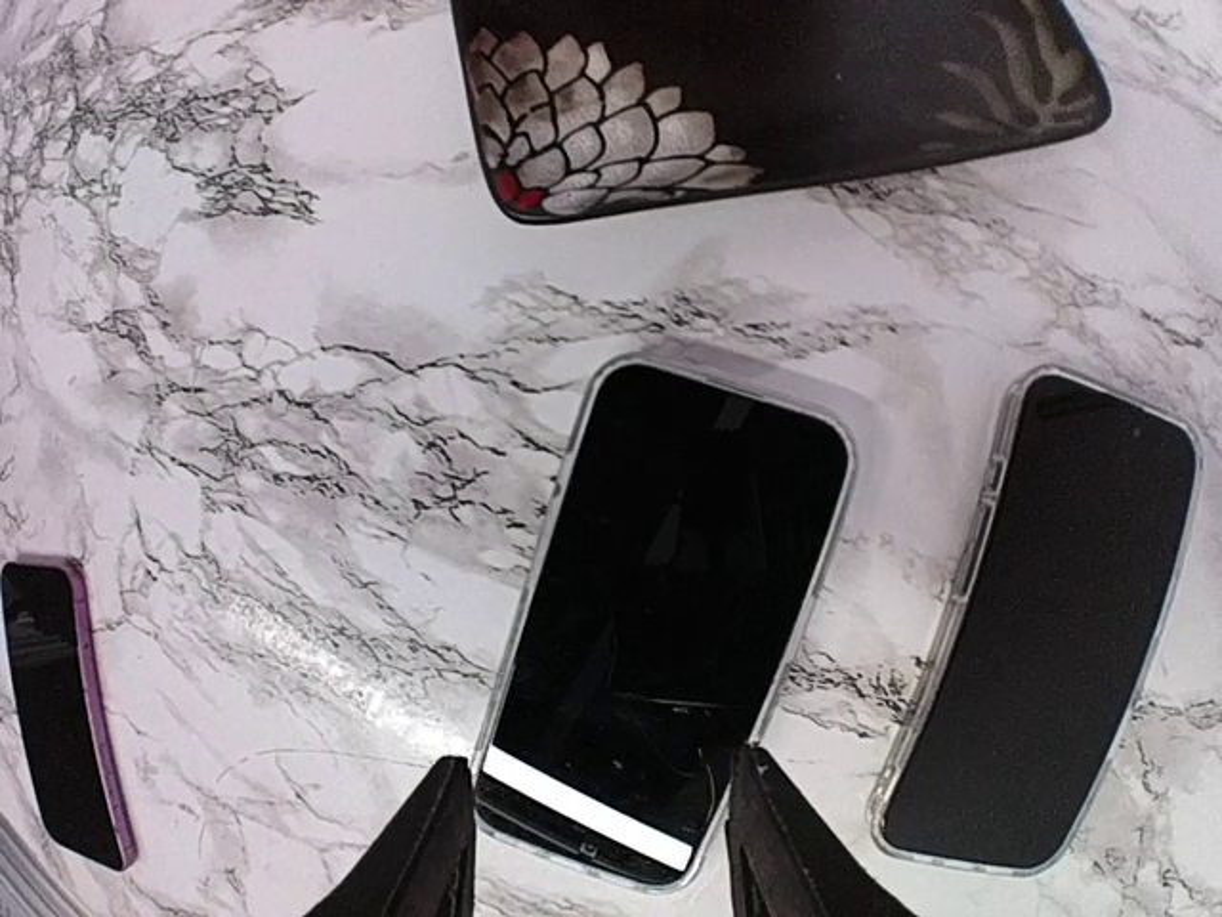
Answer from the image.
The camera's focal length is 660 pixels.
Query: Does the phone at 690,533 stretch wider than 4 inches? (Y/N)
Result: N
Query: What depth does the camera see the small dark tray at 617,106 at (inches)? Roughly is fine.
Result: ~7 inches
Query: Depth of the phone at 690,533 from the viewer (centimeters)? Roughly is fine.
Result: ~17 centimeters
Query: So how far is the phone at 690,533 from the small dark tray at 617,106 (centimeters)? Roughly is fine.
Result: ~13 centimeters
